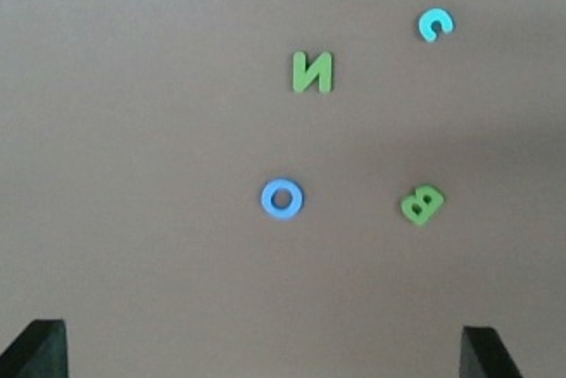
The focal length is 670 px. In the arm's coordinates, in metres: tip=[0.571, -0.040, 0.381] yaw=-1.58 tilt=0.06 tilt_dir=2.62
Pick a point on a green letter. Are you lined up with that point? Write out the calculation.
Green letter: at (320, 71)
Spot straight below the gripper: (309, 115)
Gap right in the image: about 0.010 m
Gap up in the image: about 0.036 m
Image right, in the arm's axes = (cos(yaw), sin(yaw)) = (cos(-1.58), sin(-1.58)) = (-0.009, -1.000)
Image up, in the arm's axes = (-sin(yaw), cos(yaw)) = (1.000, -0.009)
Move = gap right * image right + gap up * image up = 0.010 * (-0.009, -1.000) + 0.036 * (1.000, -0.009) = (0.036, -0.010) m
New position = tip + move = (0.571, -0.040) + (0.036, -0.010) = (0.607, -0.050) m
Length of the move = sqrt(0.036^2 + (-0.010)^2) = 0.037 m
Lined up (within 0.02 m)? 0.037 >= 0.02, so no
